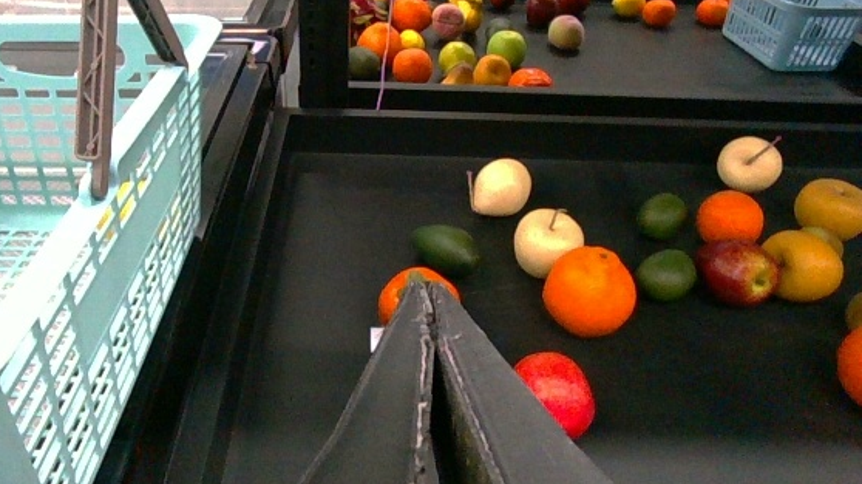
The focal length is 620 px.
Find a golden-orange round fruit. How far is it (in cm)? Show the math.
Pixel: (589, 288)
Opposite edges: (558, 259), (622, 323)
Apparent size = sqrt((622 - 558)^2 + (323 - 259)^2) = 91 px
True size ≈ 9.4 cm
Distance = focal length * true size / apparent size = 620 * 9.4 / 91 = 64.0 cm
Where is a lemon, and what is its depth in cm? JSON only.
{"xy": [631, 2], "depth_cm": 163.6}
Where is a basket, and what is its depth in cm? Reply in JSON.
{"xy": [794, 19], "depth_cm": 129.5}
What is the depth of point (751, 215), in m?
0.790
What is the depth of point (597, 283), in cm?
65.0
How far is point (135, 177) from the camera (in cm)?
36.0
